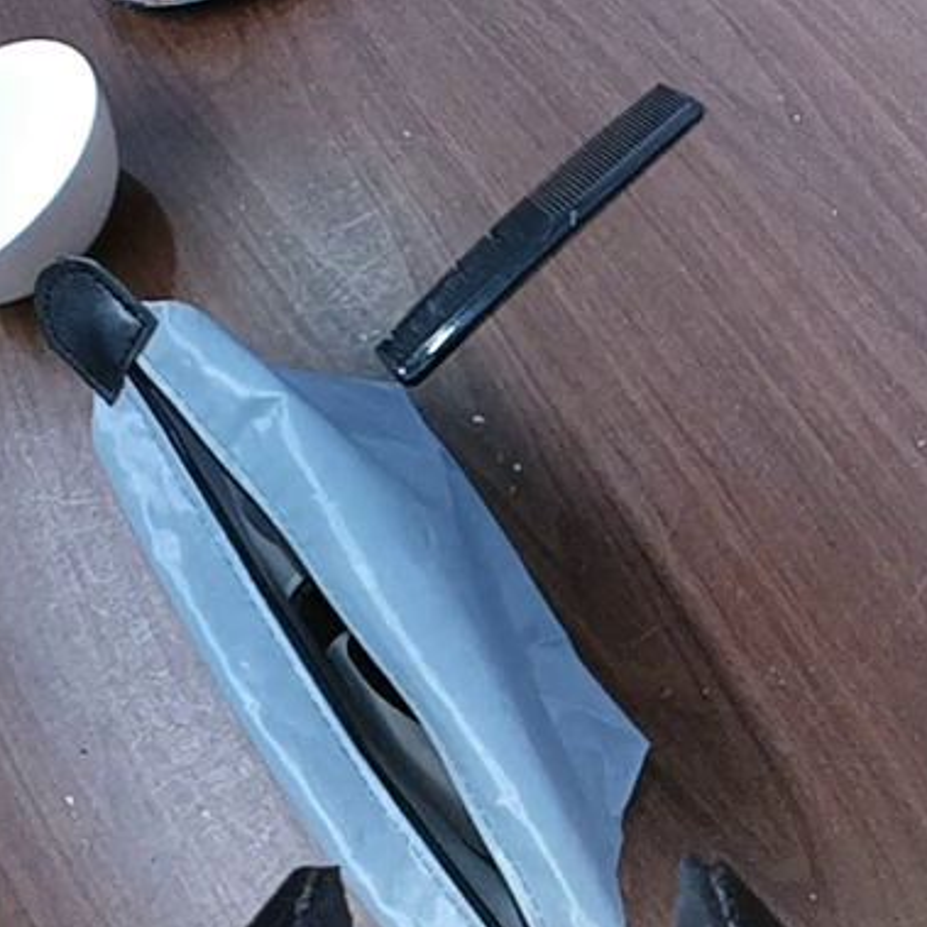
<question>To get to the grey pouch, must the black comb move right or left in the picture?
a. left b. right</question>
<answer>a.</answer>
<question>Moving the black comb so it sits at the grey pouch: farther from the camera, or closer to the camera?
a. farther b. closer</question>
<answer>b.</answer>
<question>In the image, is the grey pouch up or down from the black comb?
a. up b. down</question>
<answer>b.</answer>
